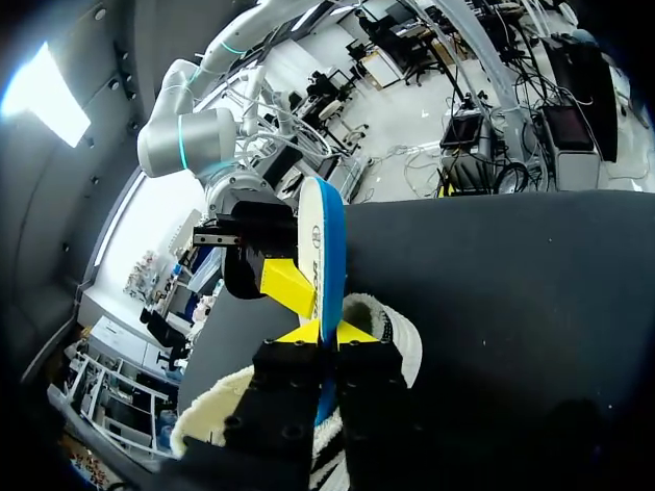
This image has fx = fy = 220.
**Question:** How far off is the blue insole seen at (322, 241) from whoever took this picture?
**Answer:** 9.8 centimeters

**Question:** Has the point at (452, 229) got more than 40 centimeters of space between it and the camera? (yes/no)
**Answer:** no

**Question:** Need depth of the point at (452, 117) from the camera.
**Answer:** 84.1 centimeters

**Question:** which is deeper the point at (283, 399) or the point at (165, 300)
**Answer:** the point at (165, 300)

